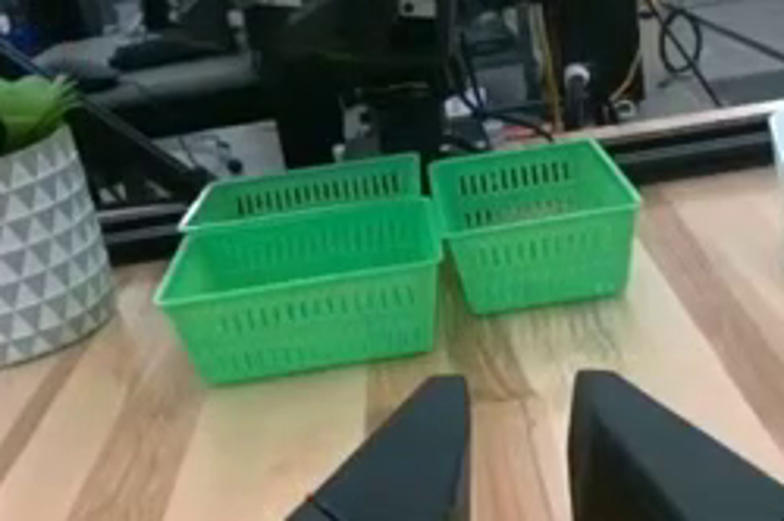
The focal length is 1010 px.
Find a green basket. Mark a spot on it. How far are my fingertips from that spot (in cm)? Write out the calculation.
Where the fingertips would meet: at (520, 414), depth: about 10.9 cm
Green basket: at (562, 249), depth: about 57.2 cm
Forward = object depth - fingertip depth = 57.2 - 10.9 = 46.3 cm
Right of the fingertips: about 6.9 cm
Down from the fingertips: about -1.4 cm
Total distance = sqrt(forward^2 + right^2 + down^2) = sqrt(46.3^2 + 6.9^2 + (-1.4)^2) = 46.8 cm
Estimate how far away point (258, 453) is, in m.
0.503
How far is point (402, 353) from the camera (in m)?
0.565
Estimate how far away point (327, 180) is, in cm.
69.5
